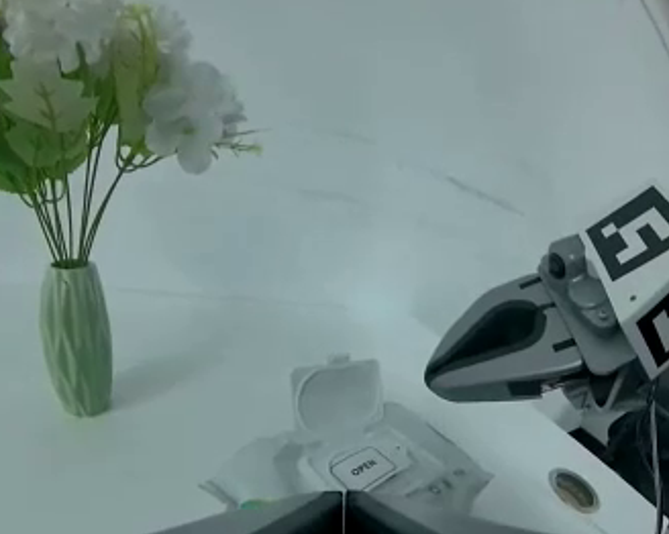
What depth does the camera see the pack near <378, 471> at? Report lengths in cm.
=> 17.6 cm
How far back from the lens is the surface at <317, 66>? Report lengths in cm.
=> 52.7 cm
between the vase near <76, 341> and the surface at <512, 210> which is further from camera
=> the surface at <512, 210>
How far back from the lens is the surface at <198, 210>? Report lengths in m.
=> 0.512 m
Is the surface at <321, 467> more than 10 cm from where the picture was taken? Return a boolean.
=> true
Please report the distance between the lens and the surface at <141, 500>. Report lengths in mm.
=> 153 mm
